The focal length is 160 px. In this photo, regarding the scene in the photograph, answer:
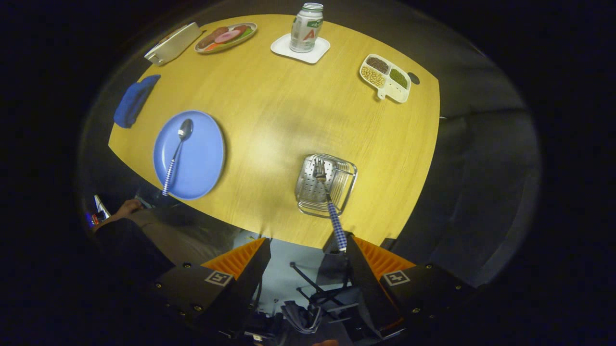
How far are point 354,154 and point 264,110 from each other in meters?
0.220

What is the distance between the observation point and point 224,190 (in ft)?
0.977

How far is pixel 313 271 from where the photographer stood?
46.86 inches

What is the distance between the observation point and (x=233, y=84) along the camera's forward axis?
263mm

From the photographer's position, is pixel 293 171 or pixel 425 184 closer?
pixel 293 171

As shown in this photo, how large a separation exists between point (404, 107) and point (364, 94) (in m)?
0.127

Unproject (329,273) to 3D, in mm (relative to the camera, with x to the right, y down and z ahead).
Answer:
(156, 970, 1169)

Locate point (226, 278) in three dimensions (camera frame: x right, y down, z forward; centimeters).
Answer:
(-4.8, 6.4, 6.1)

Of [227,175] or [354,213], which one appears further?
[354,213]

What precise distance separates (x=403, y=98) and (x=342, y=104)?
186mm

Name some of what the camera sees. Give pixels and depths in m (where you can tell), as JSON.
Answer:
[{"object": "table", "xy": [269, 110], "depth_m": 0.288}, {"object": "fork", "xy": [332, 211]}]

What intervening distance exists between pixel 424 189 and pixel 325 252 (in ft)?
1.195

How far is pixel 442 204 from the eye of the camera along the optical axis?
0.387m

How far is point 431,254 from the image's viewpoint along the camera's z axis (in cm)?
40.7

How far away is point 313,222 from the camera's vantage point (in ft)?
1.125

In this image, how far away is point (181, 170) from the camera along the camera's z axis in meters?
0.265

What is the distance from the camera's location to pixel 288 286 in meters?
1.156
